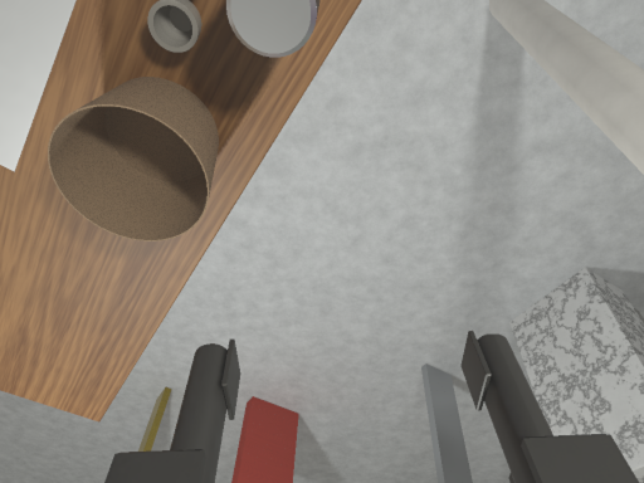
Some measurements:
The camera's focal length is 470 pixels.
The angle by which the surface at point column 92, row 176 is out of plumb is 7°.
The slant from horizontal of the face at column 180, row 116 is 83°.
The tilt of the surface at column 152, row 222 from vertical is 7°.
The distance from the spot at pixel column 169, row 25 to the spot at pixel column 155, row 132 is 0.12 m.
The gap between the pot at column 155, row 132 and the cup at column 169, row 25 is 0.04 m.
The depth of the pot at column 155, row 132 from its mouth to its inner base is 0.10 m.
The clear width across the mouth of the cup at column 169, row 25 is 0.04 m.
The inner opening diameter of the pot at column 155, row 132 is 0.15 m.
